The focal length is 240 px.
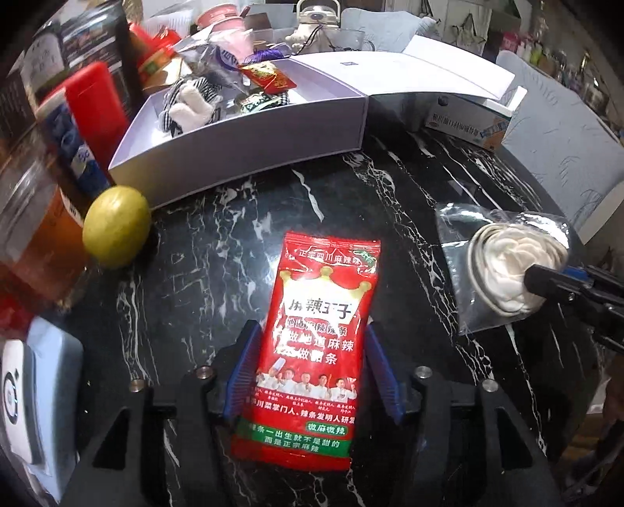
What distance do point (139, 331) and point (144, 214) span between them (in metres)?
0.08

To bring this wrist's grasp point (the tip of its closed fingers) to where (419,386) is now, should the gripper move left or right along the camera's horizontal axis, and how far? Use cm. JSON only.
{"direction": "right", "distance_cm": 3.8}

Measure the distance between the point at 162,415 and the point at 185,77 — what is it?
1.060 ft

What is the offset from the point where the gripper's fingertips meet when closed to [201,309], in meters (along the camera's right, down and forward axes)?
(-0.066, -0.007, 0.002)

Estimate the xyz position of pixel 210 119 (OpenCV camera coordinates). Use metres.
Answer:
(-0.113, -0.162, 0.216)

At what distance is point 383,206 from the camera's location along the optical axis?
0.573ft

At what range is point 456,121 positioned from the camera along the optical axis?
23.1cm

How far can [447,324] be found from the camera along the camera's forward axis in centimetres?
12.7

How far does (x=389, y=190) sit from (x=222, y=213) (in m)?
0.14

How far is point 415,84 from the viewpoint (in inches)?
7.05

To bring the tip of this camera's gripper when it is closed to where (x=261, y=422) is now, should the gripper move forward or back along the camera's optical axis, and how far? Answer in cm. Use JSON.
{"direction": "back", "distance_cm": 3.8}

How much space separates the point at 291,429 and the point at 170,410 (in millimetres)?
56

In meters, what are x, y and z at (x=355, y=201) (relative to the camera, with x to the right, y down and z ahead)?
(0.035, -0.048, 0.177)

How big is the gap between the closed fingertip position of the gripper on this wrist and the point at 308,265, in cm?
3.4

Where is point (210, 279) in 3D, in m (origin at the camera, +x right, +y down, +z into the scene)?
(-0.064, 0.010, 0.143)

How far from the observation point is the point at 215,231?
163mm

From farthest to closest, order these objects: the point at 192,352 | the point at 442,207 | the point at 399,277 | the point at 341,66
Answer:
the point at 341,66
the point at 442,207
the point at 399,277
the point at 192,352

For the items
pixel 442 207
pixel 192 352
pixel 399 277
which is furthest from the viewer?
pixel 442 207

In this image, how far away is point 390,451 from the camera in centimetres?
9.1

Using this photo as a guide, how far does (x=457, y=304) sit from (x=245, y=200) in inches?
6.73

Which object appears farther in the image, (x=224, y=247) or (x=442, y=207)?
(x=442, y=207)

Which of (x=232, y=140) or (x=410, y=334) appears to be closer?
(x=410, y=334)

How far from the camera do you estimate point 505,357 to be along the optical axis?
112 millimetres

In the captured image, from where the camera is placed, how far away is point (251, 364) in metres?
0.10

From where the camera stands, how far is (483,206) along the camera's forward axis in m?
0.18

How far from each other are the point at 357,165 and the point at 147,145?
9.72 inches

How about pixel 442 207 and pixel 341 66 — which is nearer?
pixel 442 207
